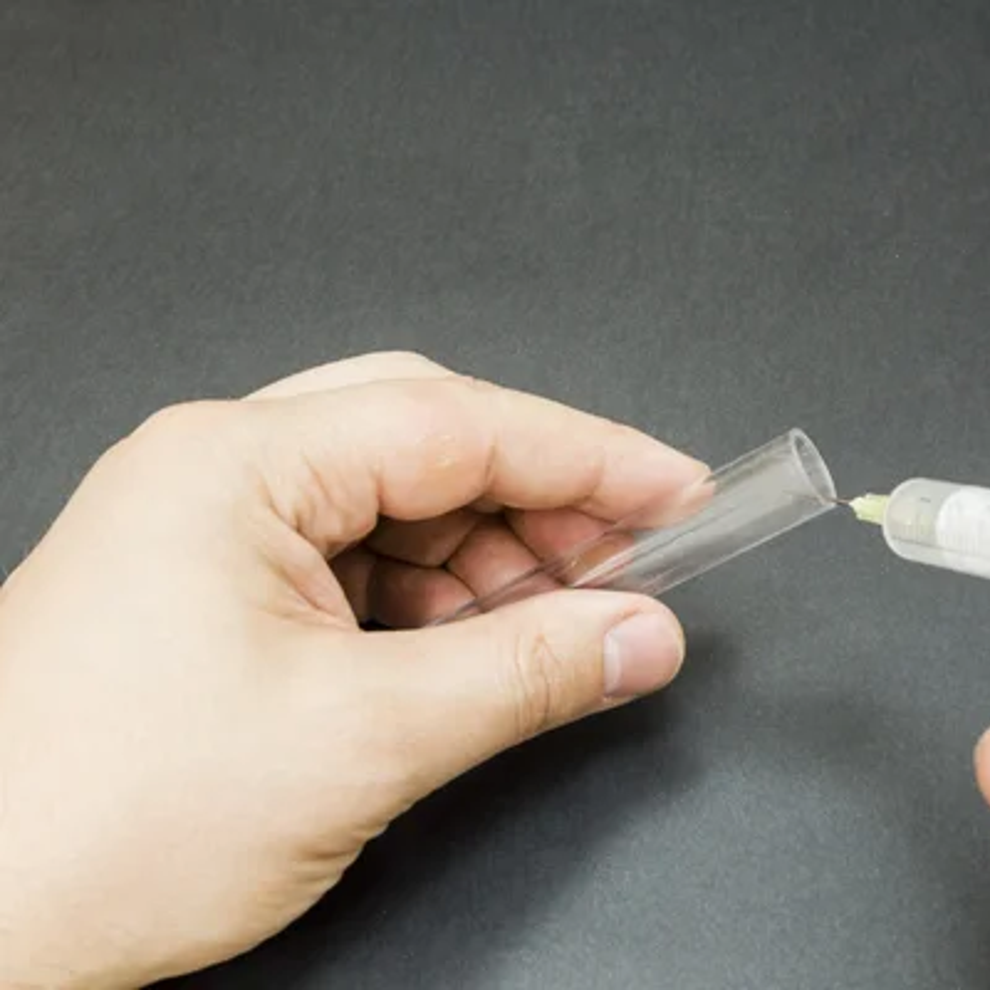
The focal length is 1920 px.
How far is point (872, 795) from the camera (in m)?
0.39
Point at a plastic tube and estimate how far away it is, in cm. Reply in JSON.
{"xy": [686, 525], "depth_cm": 37.6}
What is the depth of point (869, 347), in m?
0.43
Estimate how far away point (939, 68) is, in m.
0.48
